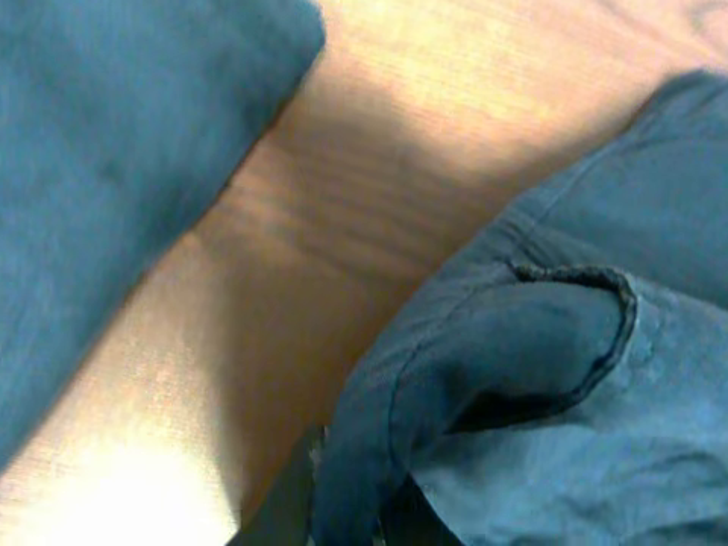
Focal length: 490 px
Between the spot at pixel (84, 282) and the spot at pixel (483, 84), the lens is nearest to the spot at pixel (84, 282).
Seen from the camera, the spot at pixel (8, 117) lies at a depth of 6 inches.
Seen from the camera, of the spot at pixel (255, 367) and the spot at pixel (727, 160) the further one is the spot at pixel (727, 160).
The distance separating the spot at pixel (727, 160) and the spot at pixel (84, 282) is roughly 15 inches.
